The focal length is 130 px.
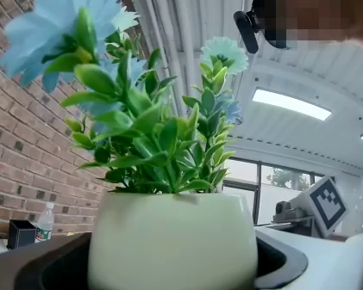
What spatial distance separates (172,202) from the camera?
0.067 meters

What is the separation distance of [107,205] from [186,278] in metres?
0.061

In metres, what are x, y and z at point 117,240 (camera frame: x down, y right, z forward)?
(0.050, -0.033, 0.052)

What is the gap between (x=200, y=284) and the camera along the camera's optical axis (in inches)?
1.63

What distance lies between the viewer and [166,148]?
0.075 metres

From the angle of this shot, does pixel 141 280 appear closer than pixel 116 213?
Yes

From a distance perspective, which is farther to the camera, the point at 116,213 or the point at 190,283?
the point at 116,213

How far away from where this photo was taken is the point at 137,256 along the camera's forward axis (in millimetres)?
48

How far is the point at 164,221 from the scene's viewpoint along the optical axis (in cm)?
6.0

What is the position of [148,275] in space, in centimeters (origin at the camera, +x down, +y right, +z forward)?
(6.2, -1.5, 4.2)

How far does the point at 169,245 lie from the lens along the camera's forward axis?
52 millimetres

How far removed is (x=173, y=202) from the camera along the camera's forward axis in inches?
2.65

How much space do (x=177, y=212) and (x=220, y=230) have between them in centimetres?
2.5

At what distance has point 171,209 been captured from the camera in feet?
0.211

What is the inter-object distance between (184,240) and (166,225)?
0.038 feet

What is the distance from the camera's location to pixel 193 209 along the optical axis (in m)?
0.066

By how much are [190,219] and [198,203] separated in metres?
0.010

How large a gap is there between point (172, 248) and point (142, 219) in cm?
2.2

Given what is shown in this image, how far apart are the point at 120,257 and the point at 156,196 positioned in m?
0.039

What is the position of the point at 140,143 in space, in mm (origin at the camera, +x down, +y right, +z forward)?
(-1, -23, 71)
